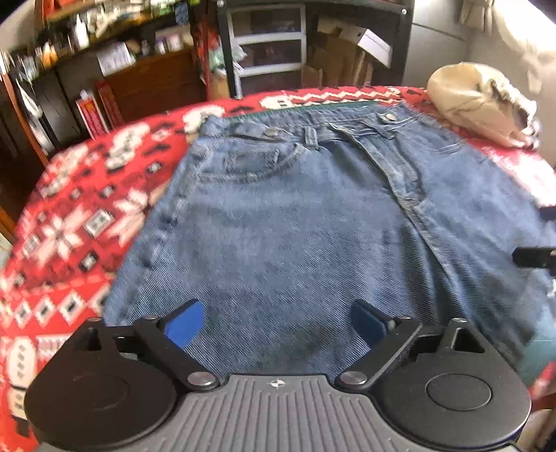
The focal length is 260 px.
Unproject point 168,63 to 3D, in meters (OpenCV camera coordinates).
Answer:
(-0.562, -0.913, 0.999)

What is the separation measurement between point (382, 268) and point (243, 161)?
17.6cm

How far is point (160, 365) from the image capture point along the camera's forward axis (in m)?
0.067

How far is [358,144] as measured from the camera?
270mm

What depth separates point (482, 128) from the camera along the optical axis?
31.1 centimetres

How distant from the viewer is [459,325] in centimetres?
8.1

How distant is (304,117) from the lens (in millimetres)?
334

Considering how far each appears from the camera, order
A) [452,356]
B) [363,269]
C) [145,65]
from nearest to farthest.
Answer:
[452,356] < [363,269] < [145,65]

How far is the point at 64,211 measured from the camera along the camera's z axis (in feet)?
0.853

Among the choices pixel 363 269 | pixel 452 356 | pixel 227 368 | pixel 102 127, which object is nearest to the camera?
pixel 452 356

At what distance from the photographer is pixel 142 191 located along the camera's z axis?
0.268 m

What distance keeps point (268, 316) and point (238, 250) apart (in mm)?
58

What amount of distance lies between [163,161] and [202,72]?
3.631 ft

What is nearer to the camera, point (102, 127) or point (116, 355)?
point (116, 355)

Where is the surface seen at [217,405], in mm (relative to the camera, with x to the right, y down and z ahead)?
(-14, 37, 49)

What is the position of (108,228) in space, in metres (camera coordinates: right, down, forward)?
(-0.182, -0.015, 0.236)

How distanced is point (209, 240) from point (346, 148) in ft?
0.589

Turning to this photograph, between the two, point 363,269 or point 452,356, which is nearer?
point 452,356

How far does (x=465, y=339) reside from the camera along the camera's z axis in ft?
0.247

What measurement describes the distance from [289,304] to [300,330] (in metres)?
0.020

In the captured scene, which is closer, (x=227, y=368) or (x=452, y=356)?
(x=452, y=356)

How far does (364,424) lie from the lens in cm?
4.3

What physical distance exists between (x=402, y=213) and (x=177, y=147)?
0.957 ft
